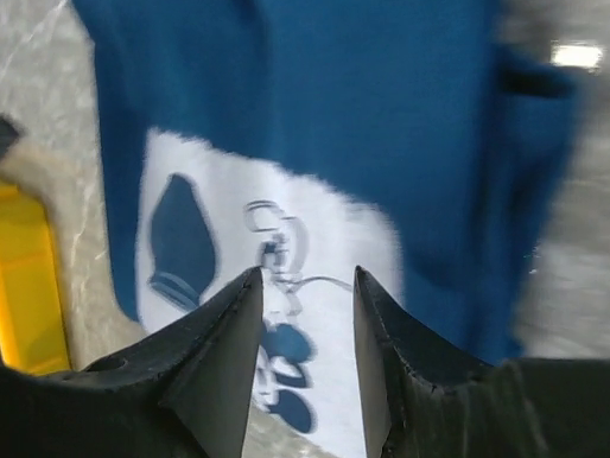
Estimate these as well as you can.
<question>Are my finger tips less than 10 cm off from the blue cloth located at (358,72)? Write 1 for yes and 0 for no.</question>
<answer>1</answer>
